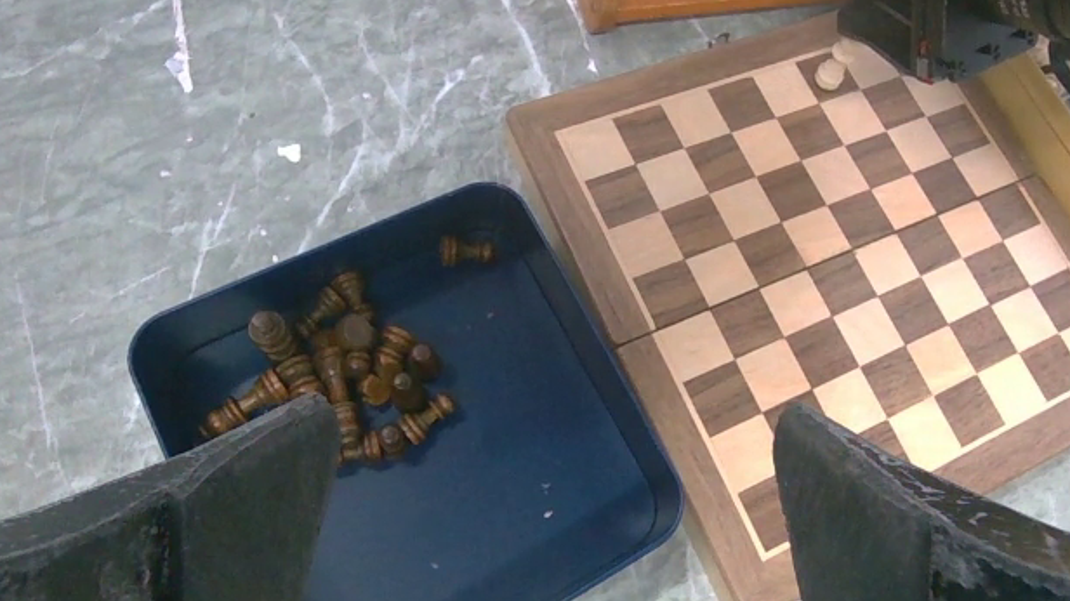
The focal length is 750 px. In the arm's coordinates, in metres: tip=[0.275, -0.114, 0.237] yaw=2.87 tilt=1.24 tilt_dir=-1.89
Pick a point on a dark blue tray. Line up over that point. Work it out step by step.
Dark blue tray: at (475, 532)
Going straight down, the gripper lands at: (492, 520)
Gap right in the image ≈ -0.009 m
Gap up in the image ≈ -0.007 m
Image right, in the arm's axes = (cos(yaw), sin(yaw)) = (cos(2.87), sin(2.87)) = (-0.963, 0.268)
Image up, in the arm's axes = (-sin(yaw), cos(yaw)) = (-0.268, -0.963)
Move = gap right * image right + gap up * image up = -0.009 * (-0.963, 0.268) + (-0.007) * (-0.268, -0.963) = (0.011, 0.004) m
New position = tip + move = (0.275, -0.114) + (0.011, 0.004) = (0.286, -0.110) m
Length of the move = sqrt(0.011^2 + 0.004^2) = 0.012 m
Already lined up (within 0.02 m)? 0.012 < 0.02, so yes
